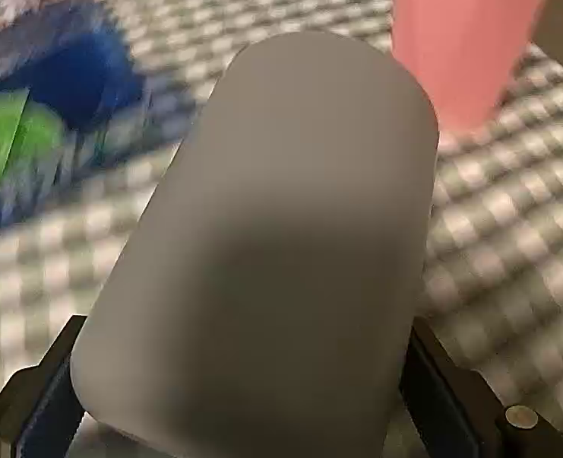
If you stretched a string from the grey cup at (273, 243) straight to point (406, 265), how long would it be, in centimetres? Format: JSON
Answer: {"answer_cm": 3.2}
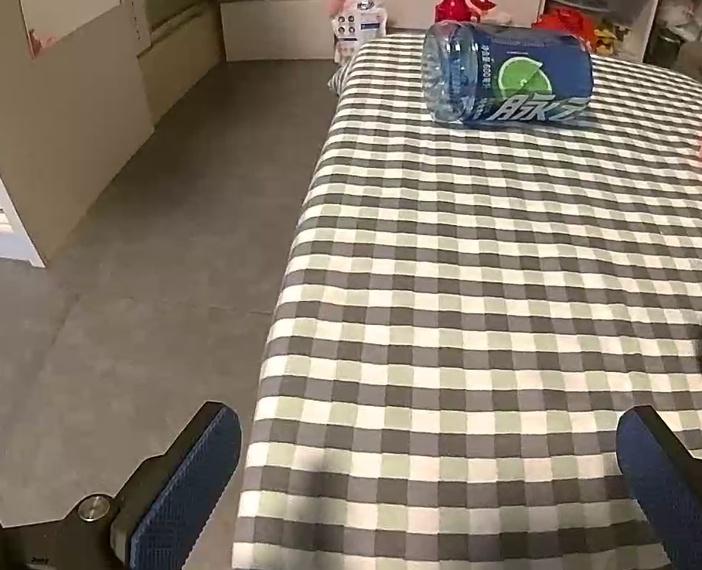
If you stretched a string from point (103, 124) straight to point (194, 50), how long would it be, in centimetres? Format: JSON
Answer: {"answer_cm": 62.2}
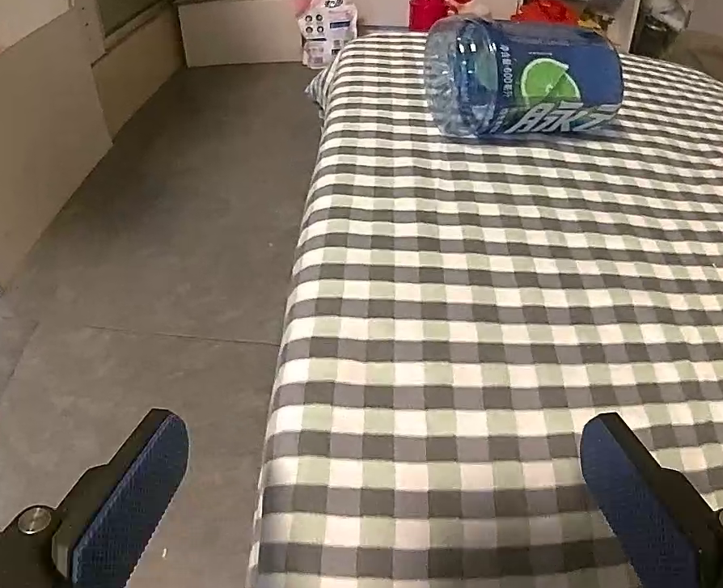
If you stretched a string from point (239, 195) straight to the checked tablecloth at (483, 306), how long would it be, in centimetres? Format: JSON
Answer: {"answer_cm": 99.0}
